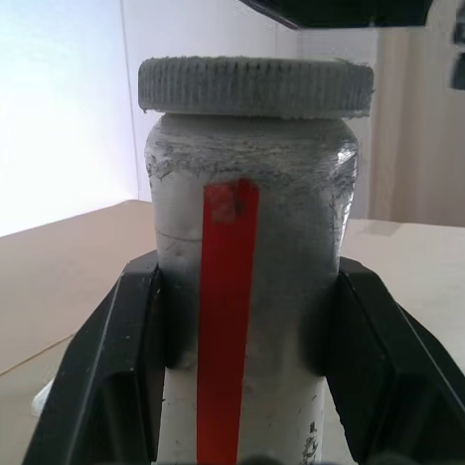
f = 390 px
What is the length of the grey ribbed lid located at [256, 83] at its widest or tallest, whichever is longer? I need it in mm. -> ~42mm
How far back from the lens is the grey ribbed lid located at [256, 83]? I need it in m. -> ~0.063m
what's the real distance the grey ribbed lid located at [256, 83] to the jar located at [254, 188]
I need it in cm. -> ~1.7cm
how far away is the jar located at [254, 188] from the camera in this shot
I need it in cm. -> ~6.6cm
